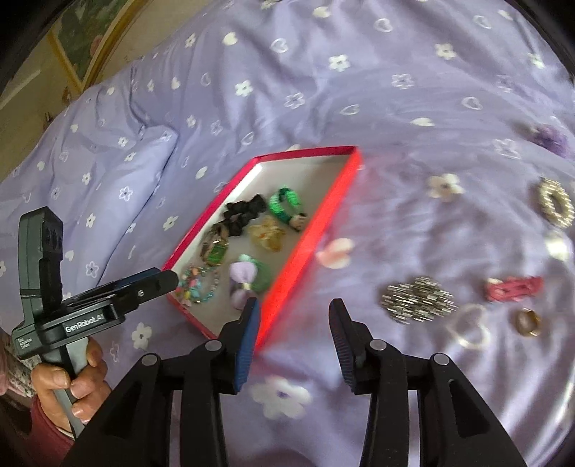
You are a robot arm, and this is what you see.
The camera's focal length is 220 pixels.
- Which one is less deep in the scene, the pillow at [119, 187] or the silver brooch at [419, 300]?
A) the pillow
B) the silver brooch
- B)
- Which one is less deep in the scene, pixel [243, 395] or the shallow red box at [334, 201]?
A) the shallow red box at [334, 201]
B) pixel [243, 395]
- B)
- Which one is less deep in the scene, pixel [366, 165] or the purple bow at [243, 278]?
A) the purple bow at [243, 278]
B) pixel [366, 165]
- A)
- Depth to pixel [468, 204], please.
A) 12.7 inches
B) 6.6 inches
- B)
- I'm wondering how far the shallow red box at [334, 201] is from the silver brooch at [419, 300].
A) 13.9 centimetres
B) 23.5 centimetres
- A)
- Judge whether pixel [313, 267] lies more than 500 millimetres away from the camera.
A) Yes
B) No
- B)
